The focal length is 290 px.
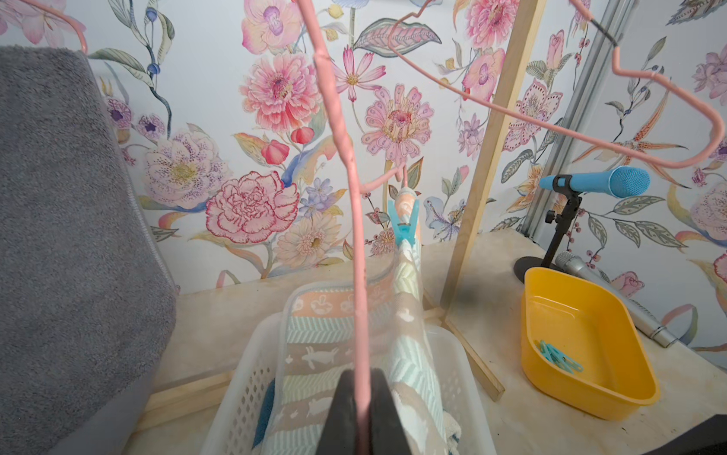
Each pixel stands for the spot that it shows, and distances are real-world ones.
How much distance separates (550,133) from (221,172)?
0.766m

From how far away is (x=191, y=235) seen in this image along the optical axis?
0.494 m

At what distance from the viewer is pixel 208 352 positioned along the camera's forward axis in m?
0.449

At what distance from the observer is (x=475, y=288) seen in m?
0.621

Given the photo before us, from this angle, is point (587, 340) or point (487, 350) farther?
point (587, 340)

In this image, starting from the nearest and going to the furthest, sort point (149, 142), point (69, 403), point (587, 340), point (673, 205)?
point (69, 403) → point (149, 142) → point (587, 340) → point (673, 205)

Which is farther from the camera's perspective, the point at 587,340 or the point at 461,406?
the point at 587,340

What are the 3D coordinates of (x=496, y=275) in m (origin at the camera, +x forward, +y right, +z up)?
(0.664, 0.305, -0.102)

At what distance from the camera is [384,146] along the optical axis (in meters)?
0.560

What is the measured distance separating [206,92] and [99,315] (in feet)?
0.946

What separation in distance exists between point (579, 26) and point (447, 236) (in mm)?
508

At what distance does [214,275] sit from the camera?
1.791 feet

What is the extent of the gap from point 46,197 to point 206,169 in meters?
0.207

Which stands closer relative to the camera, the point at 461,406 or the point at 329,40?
the point at 461,406

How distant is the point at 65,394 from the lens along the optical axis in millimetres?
294

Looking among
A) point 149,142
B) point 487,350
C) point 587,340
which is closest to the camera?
point 149,142

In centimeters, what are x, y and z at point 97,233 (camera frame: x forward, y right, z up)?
(29.4, -26.9, -0.5)

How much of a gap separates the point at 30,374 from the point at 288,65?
17.21 inches

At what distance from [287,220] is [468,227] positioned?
322mm

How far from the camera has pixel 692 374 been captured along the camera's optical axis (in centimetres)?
49.2

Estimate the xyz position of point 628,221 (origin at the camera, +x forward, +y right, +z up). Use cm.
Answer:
(65.9, 60.4, 1.4)

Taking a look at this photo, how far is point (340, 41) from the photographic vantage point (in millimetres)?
443

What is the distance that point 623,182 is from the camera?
0.455 meters
